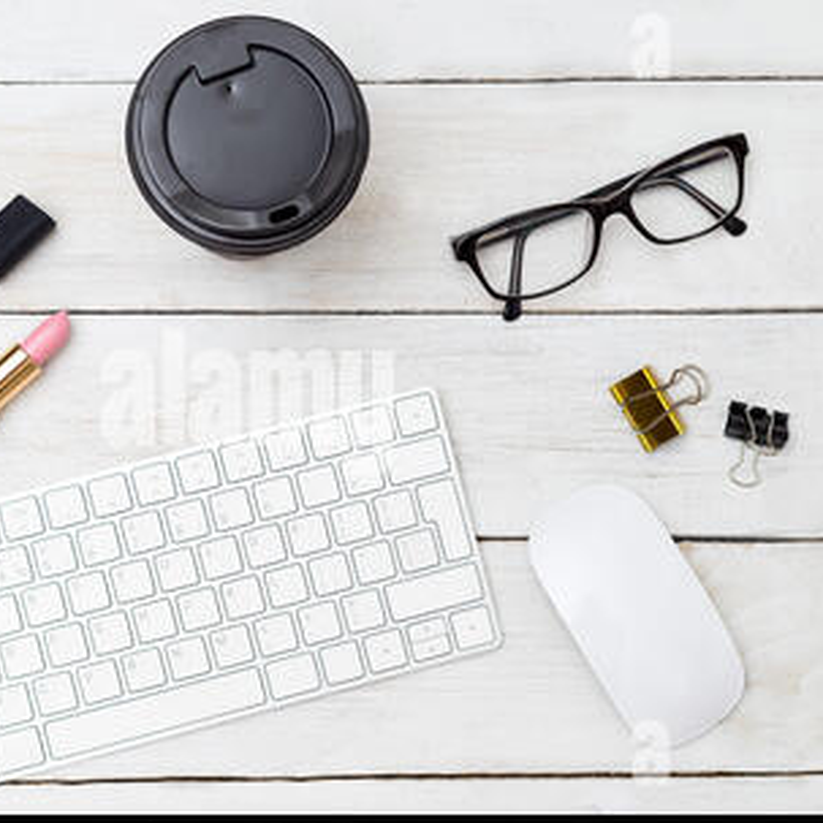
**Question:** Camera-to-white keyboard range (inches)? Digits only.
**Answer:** 29.2

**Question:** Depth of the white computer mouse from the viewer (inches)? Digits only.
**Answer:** 28.8

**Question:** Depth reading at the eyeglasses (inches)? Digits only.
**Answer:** 29.8

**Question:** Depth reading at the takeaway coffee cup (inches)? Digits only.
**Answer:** 27.2

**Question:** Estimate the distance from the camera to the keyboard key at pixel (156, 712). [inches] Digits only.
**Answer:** 29.1

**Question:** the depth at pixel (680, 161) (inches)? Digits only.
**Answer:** 29.8

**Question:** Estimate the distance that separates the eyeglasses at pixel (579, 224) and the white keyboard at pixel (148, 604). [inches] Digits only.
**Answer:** 9.6

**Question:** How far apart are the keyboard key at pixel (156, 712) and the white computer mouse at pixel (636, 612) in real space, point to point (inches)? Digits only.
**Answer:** 8.0

